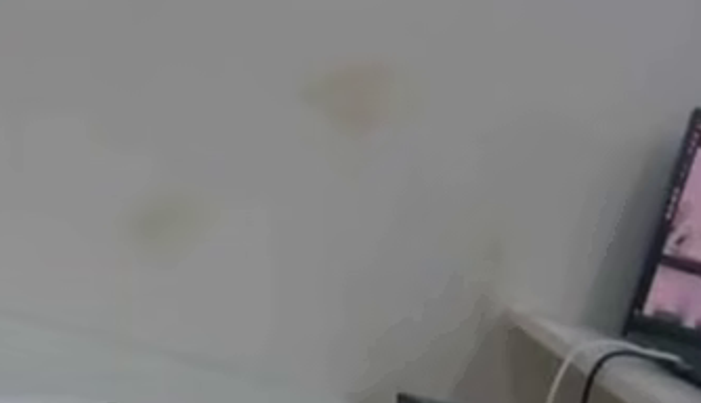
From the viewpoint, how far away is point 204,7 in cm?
68.7

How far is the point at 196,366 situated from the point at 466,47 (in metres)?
0.443

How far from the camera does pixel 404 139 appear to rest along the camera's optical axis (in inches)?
30.06

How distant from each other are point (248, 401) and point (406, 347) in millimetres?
208

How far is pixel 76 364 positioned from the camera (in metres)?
0.629

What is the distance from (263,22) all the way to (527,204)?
1.160ft

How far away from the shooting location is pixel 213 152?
2.340ft

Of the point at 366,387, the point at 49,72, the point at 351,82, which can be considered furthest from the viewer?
the point at 366,387

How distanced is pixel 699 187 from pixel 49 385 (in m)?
0.702

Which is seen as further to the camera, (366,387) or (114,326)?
(366,387)

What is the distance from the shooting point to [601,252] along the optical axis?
85.2 cm

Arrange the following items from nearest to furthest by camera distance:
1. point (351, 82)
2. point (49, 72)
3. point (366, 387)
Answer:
point (49, 72) → point (351, 82) → point (366, 387)

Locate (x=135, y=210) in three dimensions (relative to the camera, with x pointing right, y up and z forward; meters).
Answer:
(-0.225, -0.009, 0.702)

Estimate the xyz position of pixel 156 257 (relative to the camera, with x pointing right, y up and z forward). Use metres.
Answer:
(-0.207, -0.059, 0.716)

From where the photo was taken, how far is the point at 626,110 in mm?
825

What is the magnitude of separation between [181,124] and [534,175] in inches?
15.32

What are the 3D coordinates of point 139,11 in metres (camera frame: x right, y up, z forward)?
(-0.209, 0.187, 0.675)

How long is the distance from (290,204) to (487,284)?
249 mm

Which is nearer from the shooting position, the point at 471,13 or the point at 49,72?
the point at 49,72

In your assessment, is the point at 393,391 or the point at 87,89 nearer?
the point at 87,89

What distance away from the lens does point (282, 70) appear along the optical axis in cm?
71.7

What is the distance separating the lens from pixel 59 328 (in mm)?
694

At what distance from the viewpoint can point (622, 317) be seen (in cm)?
87.3
